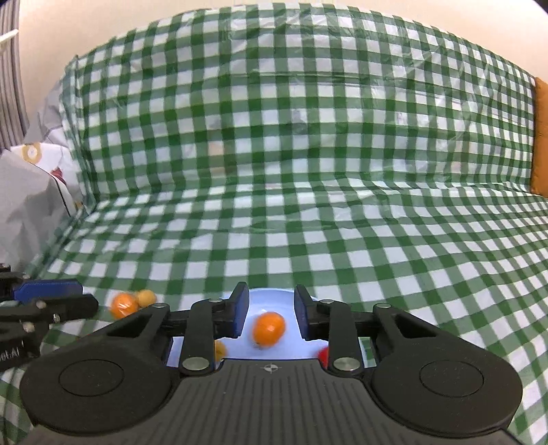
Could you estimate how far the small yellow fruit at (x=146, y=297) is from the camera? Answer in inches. 12.2 in
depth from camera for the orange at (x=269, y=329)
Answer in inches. 10.0 in
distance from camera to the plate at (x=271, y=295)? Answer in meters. 0.305 m
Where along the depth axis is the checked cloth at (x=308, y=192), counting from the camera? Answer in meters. 0.520 m
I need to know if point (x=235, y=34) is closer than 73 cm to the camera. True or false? true
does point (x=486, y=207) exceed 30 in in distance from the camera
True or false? false
